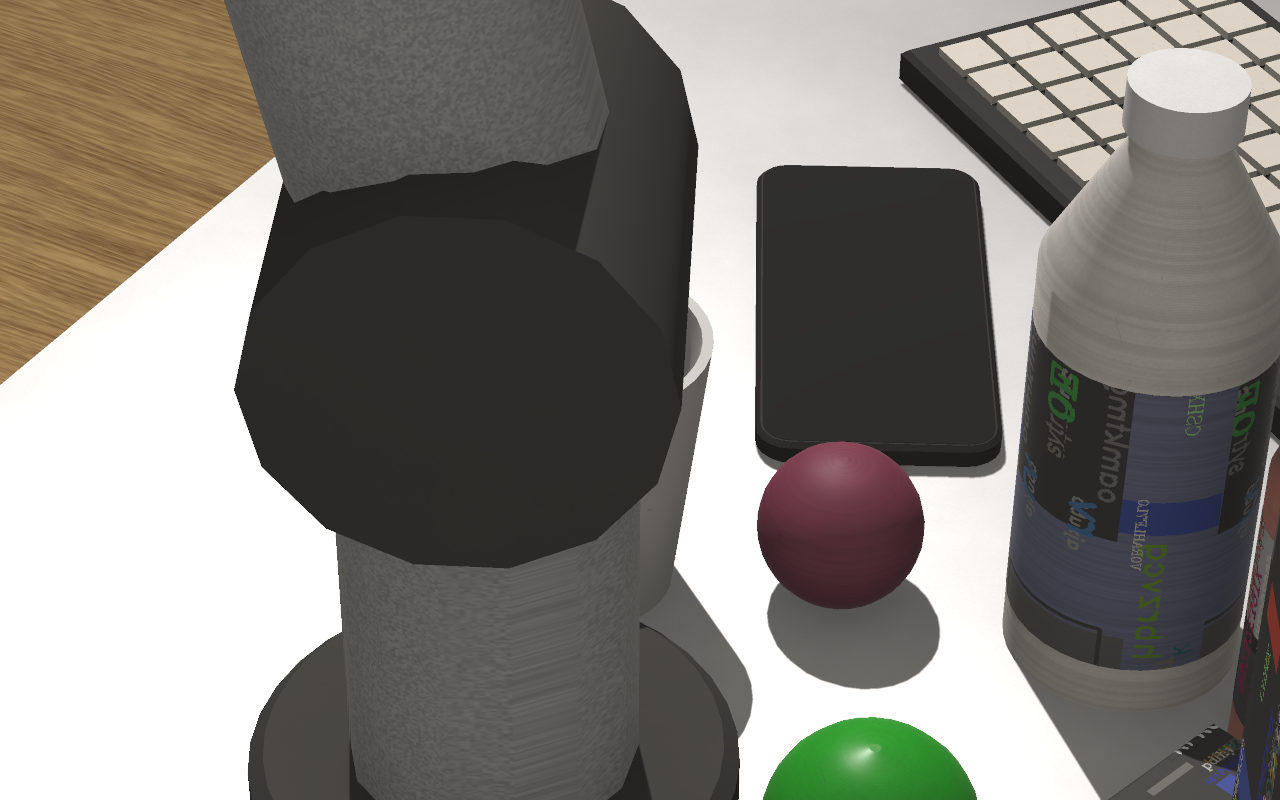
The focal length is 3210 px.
### What is the depth value of the bottle at (1147,403), in cm? A rough figure will do. Spell it out.
eighty centimetres

### Depth to the phone at (874,315), please. Report lengths in cm. A rough figure will do. Spell it out.
ninety-nine centimetres

### Which is farther from the spot the photo was taken from, point (935,157) or the ball at (840,525)?
point (935,157)

### If I'm looking through this camera, how far away is point (761,226), in cm? A rough figure will do. Spell it out.
one hundred three centimetres

### depth from camera for point (973,301)
Report lengths in cm. A rough figure will do. Spell it out.
one hundred centimetres

